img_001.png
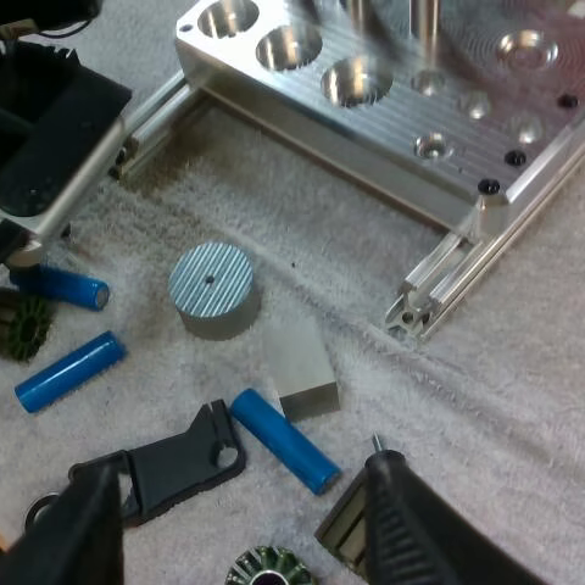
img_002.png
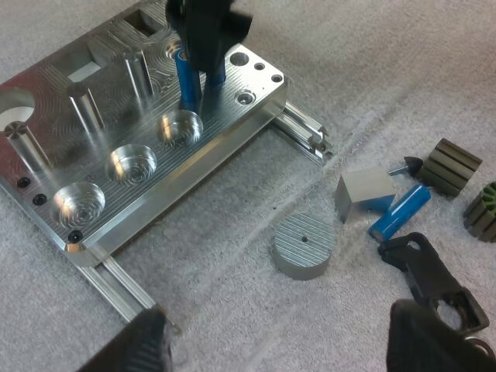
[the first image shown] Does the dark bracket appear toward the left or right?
left
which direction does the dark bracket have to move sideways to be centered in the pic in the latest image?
left
